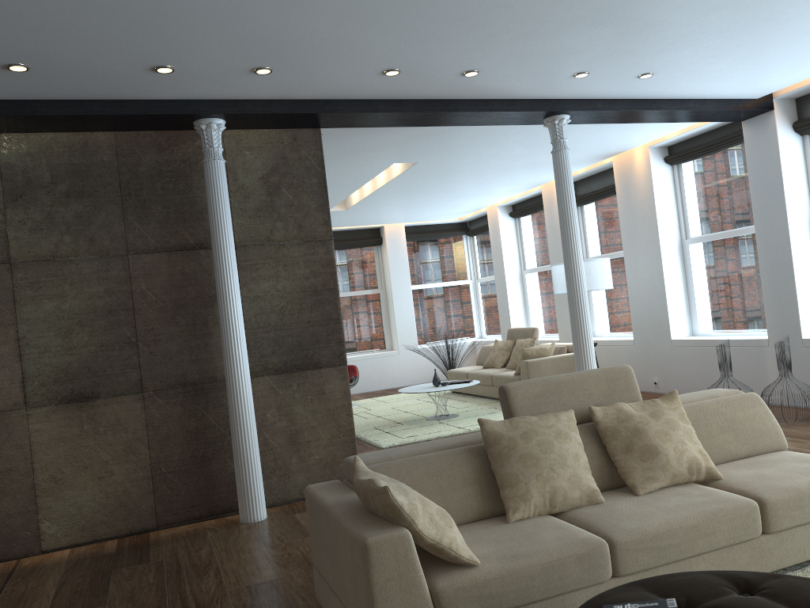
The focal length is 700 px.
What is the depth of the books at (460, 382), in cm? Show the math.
Edges: (446, 382), (471, 381)
Real span: about 32.0 cm
Span in the image = sqrt((471 - 446)^2 + (382 - 381)^2) = 25 px
Distance = focal length * real span / span in the image = 700 * 32.0 / 25 = 896.0 cm
